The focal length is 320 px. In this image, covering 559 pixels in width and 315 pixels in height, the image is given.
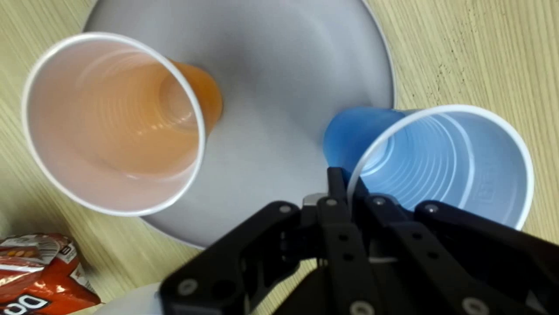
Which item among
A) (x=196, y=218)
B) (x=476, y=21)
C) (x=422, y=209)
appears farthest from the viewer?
(x=196, y=218)

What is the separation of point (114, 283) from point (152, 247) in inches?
2.43

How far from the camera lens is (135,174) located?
8.24 inches

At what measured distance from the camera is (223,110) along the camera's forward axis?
11.02 inches

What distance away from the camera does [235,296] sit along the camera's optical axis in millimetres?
87

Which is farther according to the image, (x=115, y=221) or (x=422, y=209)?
(x=115, y=221)

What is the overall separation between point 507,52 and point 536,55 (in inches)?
0.96

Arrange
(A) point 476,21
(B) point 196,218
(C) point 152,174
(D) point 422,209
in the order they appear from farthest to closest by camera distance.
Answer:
1. (B) point 196,218
2. (A) point 476,21
3. (C) point 152,174
4. (D) point 422,209

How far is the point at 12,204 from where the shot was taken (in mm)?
308

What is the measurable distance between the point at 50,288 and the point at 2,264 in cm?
4.6

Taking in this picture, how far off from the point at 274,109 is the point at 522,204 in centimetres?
18.6

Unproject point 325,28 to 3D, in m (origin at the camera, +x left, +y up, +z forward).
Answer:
(-0.035, 0.105, 0.259)

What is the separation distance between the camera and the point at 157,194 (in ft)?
0.60

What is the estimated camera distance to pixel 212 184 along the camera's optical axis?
0.984 ft

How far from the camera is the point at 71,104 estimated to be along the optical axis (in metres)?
0.19

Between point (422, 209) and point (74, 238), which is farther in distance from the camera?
point (74, 238)

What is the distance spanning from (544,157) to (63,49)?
0.38 meters

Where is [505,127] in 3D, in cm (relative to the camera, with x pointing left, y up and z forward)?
(-10.2, 1.4, 14.6)

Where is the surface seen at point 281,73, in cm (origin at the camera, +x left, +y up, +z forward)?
(0.0, 7.1, 27.0)

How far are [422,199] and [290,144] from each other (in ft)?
0.39

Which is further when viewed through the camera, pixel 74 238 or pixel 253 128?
pixel 74 238

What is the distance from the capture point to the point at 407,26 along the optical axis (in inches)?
10.21

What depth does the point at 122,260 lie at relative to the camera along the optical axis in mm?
326
